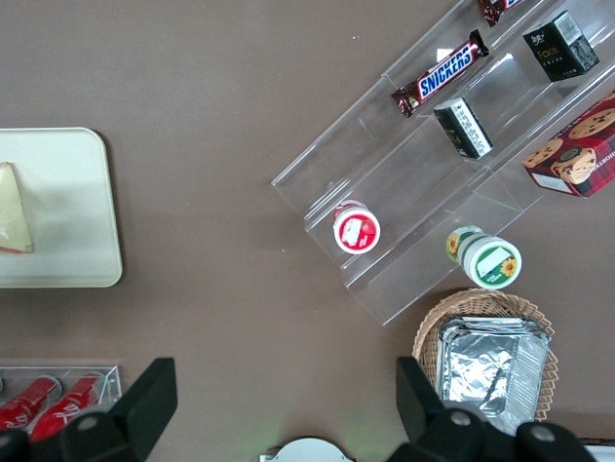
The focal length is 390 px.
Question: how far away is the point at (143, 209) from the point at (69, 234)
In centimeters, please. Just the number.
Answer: 12.7

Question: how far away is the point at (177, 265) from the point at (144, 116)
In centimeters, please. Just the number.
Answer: 23.4

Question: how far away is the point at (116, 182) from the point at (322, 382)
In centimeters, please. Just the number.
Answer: 47.3

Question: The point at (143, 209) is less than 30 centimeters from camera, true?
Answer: No.

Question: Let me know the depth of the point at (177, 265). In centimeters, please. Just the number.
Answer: 63.1

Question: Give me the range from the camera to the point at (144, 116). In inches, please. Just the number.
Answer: 22.5

